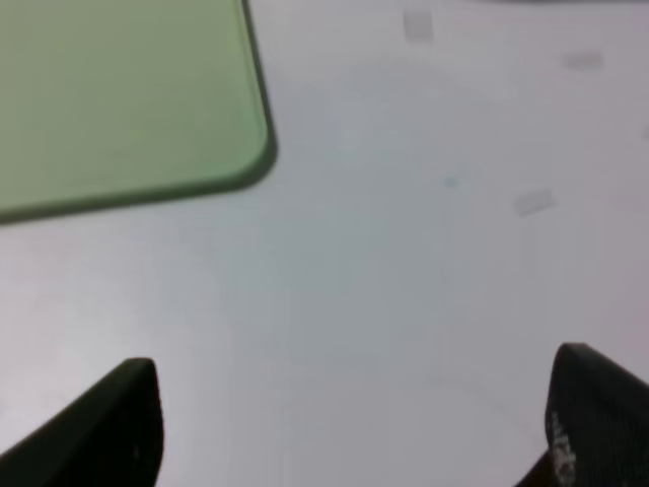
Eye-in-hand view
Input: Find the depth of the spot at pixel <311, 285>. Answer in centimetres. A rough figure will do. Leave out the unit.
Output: 31
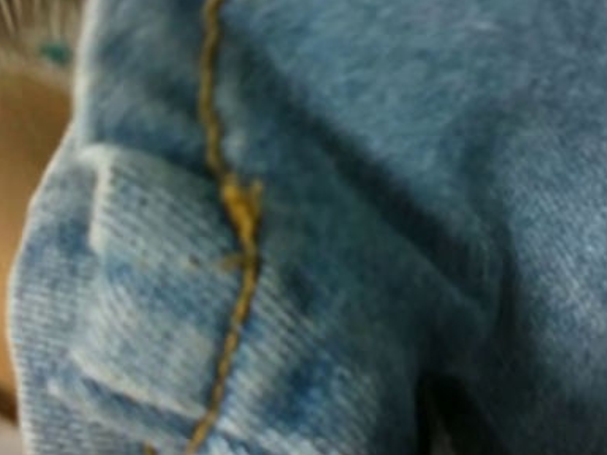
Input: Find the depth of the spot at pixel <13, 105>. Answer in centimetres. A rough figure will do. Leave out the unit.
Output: 109
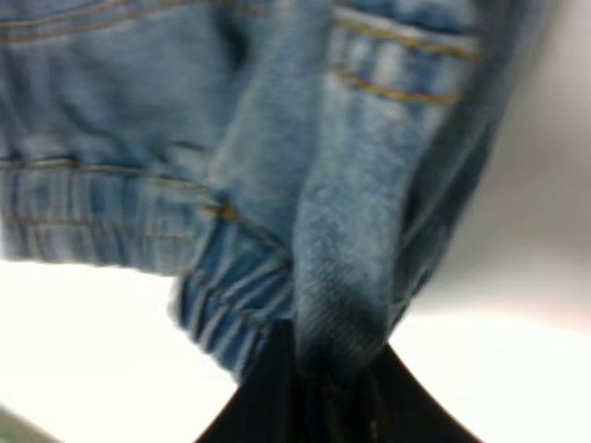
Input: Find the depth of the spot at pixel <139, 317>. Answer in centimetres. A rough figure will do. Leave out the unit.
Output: 27
